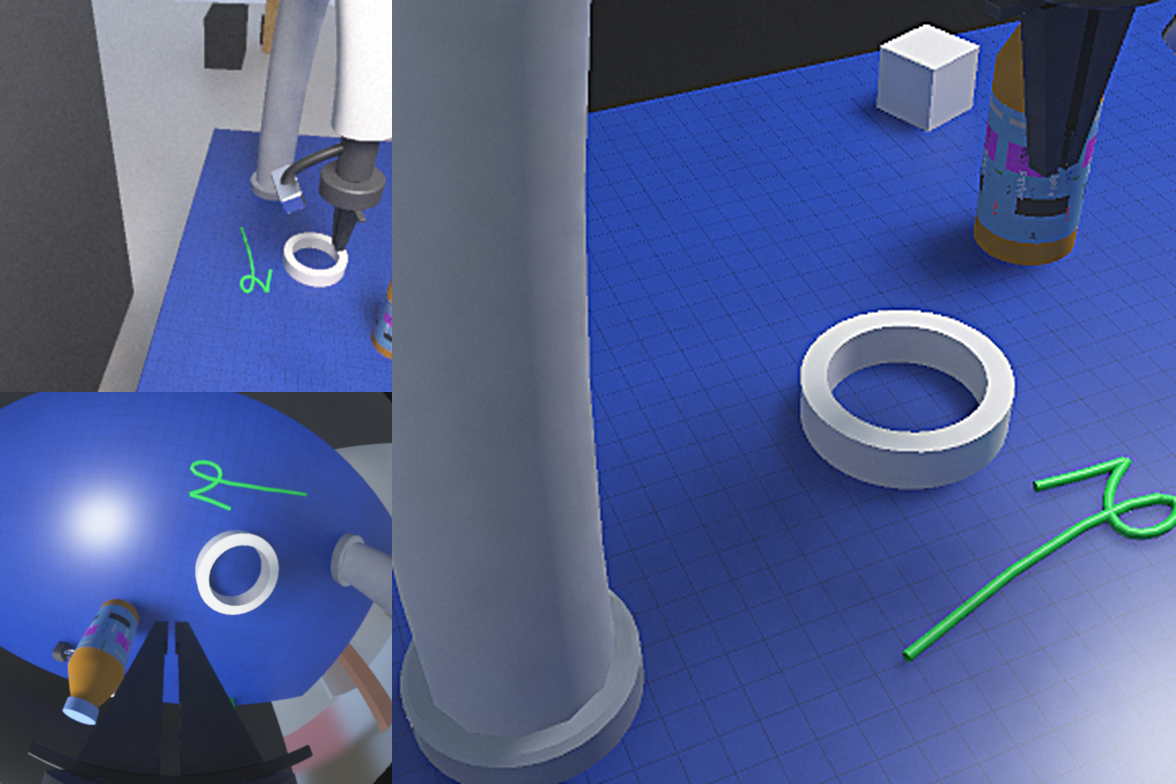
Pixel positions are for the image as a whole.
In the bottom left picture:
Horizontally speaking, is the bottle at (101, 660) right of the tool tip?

no

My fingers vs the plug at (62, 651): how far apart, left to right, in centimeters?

left 18.9 centimeters

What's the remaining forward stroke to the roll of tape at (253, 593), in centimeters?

9.7 centimeters

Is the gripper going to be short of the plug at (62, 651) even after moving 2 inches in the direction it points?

yes

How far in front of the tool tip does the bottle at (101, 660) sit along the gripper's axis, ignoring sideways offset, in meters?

0.009 meters

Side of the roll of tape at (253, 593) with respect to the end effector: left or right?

right

